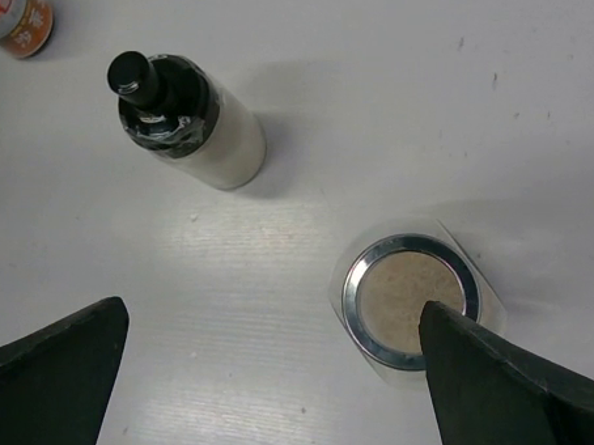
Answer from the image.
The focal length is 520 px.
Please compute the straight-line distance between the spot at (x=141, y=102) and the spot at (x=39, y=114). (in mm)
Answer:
~229 millimetres
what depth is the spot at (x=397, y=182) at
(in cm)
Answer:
~37 centimetres
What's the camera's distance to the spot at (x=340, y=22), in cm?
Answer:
~40 centimetres
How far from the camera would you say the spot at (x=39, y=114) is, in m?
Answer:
~0.46 metres
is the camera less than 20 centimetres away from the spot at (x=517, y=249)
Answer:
no
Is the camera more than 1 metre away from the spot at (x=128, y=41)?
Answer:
no
